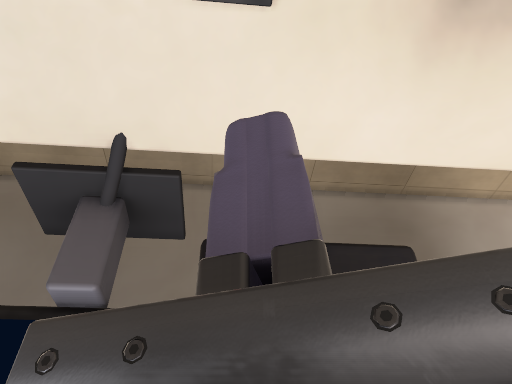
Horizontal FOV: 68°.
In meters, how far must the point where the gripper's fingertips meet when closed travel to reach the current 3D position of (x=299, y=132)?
0.270

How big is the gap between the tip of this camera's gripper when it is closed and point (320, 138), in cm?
28.0

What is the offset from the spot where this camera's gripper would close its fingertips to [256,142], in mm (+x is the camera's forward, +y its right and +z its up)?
(-23, -5, 3)

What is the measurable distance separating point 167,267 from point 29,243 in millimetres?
480

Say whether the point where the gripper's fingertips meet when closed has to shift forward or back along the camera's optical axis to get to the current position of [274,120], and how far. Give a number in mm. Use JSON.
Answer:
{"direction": "back", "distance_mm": 19}

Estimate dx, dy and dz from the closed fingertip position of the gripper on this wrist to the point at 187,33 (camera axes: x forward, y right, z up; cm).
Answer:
(18.5, -6.2, 12.0)

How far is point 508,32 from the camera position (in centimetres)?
32.0

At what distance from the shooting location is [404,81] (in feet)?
1.157

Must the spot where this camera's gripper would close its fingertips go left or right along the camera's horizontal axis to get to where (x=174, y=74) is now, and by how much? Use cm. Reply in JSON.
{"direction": "left", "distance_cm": 7.8}

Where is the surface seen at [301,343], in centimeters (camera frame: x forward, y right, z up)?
(6.0, 0.7, -2.4)

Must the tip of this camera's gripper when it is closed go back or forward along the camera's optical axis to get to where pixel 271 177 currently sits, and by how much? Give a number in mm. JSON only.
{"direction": "back", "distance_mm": 35}

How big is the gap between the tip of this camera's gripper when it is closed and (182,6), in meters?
0.226

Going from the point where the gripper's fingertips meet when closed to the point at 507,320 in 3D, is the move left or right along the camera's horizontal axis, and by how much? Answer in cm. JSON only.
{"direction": "right", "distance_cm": 3.1}

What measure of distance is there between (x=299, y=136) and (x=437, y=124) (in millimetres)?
141

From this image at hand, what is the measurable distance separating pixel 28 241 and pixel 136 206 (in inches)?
42.14

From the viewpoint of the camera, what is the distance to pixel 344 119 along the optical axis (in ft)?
1.255

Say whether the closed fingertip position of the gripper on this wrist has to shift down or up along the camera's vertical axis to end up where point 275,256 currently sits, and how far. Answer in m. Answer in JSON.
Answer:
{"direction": "down", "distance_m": 0.025}

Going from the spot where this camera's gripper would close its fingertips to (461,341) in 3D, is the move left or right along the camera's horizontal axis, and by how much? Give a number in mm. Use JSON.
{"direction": "right", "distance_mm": 25}

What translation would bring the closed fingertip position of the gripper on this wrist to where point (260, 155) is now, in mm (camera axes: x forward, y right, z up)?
(-27, -4, -1)

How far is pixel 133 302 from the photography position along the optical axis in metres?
1.188
